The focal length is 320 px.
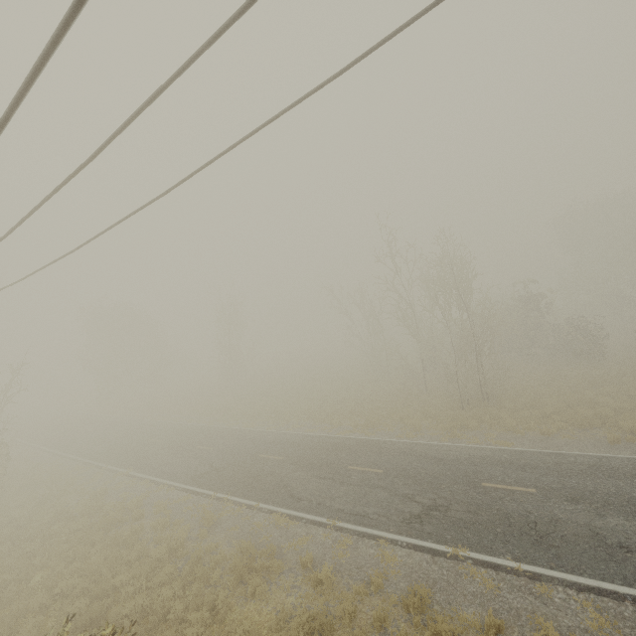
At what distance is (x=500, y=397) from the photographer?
2100 centimetres

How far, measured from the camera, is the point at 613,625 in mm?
7113

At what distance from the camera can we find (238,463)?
58.9 feet

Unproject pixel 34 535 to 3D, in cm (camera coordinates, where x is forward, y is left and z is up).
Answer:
(1427, 1273, -975)

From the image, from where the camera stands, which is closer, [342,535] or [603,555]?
[603,555]

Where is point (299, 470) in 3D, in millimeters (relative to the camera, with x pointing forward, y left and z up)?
(16000, 925, -7675)

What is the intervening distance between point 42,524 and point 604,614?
21202 millimetres

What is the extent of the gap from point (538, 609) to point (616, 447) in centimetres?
1015

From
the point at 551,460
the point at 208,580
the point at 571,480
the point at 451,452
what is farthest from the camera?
the point at 451,452

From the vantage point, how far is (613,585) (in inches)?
309

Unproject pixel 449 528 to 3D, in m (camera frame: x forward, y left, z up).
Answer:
(10.55, -4.37, -6.97)

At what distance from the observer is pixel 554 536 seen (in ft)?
31.2

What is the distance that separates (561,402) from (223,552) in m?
19.7

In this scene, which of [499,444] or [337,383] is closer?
[499,444]

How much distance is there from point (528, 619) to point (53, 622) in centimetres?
1357

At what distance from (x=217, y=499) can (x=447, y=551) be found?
10238 millimetres

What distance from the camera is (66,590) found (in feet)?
34.7

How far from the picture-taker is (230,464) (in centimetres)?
1802

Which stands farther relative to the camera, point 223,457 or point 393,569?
point 223,457

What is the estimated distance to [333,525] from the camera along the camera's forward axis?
11.7 meters

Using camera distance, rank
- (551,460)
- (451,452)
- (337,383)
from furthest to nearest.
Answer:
(337,383) > (451,452) > (551,460)
